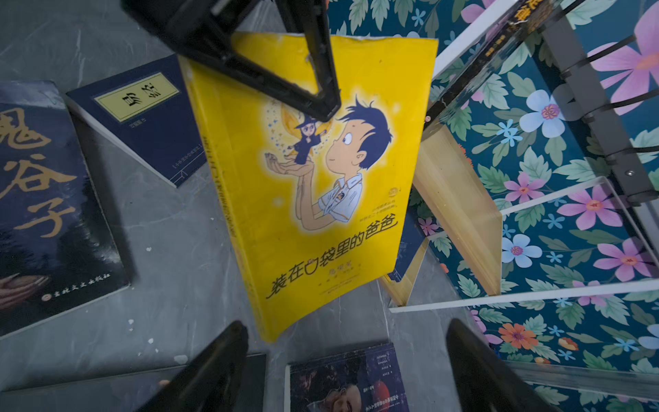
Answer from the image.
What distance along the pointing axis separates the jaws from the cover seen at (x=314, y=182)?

The along-axis distance from the fingertips to the cover seen at (x=314, y=182) works out to 0.081 meters.

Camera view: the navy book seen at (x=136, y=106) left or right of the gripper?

Aligning the TCP with the navy book seen at (x=136, y=106) requires a shift to the left.

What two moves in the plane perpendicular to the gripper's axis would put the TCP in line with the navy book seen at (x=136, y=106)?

The alignment correction needed for the navy book seen at (x=136, y=106) in gripper coordinates is 0.257 meters left and 0.054 meters up.

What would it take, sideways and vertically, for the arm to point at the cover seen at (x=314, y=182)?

Lining up the fingers on the cover seen at (x=314, y=182) means moving them 0.018 meters left and 0.027 meters up.

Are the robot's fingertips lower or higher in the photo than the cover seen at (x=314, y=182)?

In the photo, the robot's fingertips appear lower than the cover seen at (x=314, y=182).

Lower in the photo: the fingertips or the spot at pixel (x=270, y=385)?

In the photo, the spot at pixel (x=270, y=385) appears lower than the fingertips.

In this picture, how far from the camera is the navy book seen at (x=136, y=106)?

The distance from the camera to the navy book seen at (x=136, y=106) is 0.289 meters.

